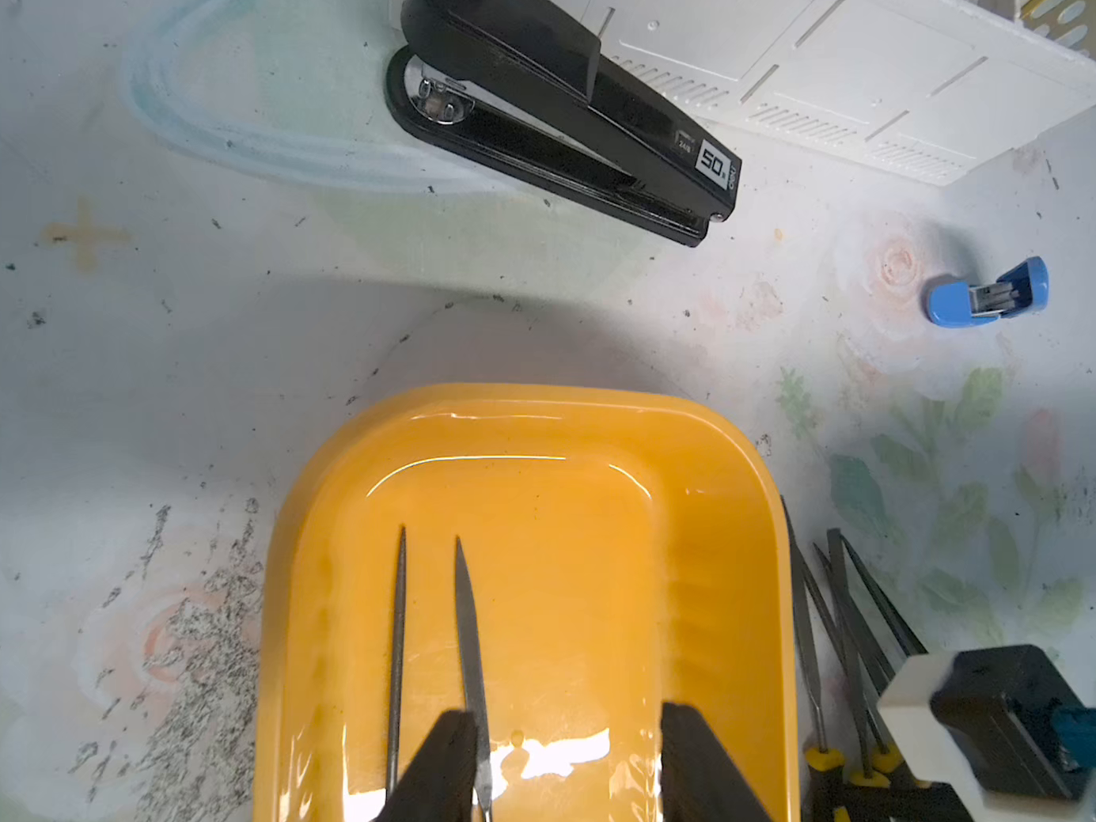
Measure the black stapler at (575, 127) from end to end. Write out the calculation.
True size ≈ 14.6 cm
Edges: (400, 15), (720, 220)
Size in the image = √((720 - 400)² + (220 - 15)²) = 380 px
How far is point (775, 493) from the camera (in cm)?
18.8
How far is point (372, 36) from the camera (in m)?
0.218
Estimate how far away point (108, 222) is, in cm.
18.3
